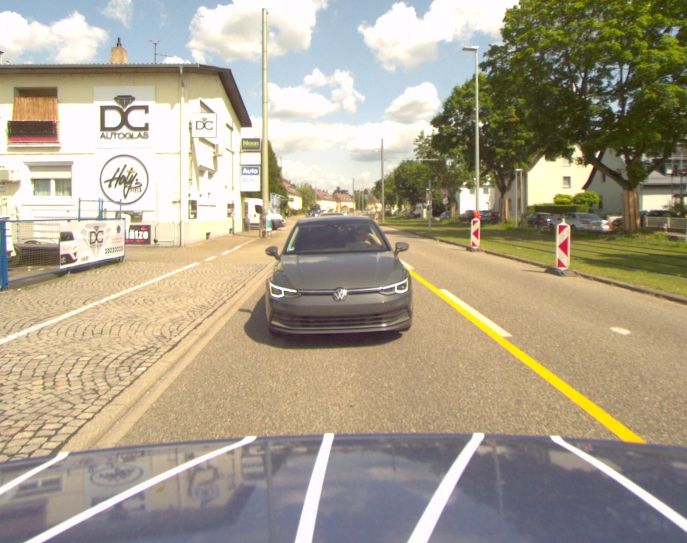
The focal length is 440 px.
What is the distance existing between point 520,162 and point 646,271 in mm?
26817

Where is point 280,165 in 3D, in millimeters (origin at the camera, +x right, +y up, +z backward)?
(-10789, 18106, -72650)

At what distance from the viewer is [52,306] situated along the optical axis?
24.6 feet

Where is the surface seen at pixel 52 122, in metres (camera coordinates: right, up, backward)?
(-11.67, 5.95, -16.66)

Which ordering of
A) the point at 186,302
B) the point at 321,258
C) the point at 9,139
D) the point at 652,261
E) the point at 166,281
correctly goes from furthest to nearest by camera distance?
the point at 9,139, the point at 652,261, the point at 166,281, the point at 186,302, the point at 321,258

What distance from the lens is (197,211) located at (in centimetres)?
1867

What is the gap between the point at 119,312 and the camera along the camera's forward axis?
716 cm

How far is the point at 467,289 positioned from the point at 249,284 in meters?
4.75

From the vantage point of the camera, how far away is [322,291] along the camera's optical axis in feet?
16.1

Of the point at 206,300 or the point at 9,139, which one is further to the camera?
the point at 9,139

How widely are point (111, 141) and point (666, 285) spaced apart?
1860 cm

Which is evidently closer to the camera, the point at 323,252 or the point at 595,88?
the point at 323,252

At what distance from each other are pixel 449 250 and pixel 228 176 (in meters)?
13.1

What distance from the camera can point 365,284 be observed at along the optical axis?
514 centimetres

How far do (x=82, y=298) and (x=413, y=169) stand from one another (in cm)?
6760

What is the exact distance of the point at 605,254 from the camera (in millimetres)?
16365

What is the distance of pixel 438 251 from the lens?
56.9 feet

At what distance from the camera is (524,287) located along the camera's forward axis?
9.41 meters

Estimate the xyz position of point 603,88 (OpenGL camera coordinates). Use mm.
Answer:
(15678, 11092, -26049)

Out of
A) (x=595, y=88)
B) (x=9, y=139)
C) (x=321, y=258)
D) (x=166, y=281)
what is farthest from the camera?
(x=595, y=88)

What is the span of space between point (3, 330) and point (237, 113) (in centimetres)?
2268

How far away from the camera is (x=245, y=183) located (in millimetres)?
27696

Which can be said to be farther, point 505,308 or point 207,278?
point 207,278
